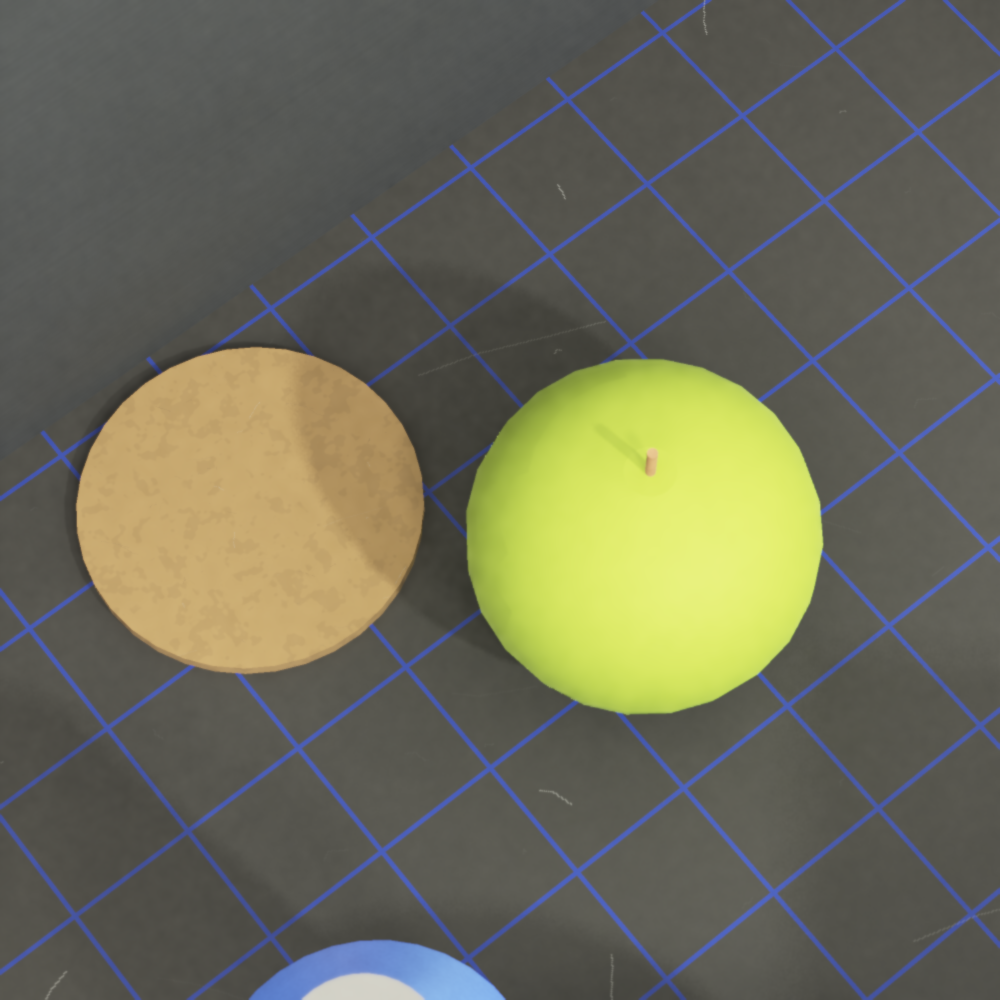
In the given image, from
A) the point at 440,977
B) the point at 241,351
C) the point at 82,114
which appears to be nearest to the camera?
the point at 440,977

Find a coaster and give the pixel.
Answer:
[250, 510]

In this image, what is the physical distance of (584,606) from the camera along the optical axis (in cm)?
61.1

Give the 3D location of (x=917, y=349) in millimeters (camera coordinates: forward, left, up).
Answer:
(706, -107, 38)

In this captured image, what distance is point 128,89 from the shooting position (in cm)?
60.1

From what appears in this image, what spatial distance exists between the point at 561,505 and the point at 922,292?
0.489 ft

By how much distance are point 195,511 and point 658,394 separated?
0.131m

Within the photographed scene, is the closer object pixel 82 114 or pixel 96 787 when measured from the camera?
pixel 82 114

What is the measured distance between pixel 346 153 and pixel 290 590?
111mm

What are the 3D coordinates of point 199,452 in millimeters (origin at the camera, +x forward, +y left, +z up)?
(692, 75, 12)

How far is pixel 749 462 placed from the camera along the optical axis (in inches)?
24.28

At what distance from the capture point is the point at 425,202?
72.4 centimetres

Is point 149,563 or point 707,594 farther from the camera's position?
point 149,563

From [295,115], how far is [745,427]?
0.441 feet

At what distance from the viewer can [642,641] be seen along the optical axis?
0.611m

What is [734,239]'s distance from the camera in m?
0.719

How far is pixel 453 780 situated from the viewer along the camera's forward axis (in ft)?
2.175

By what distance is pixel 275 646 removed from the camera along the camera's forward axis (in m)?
0.672
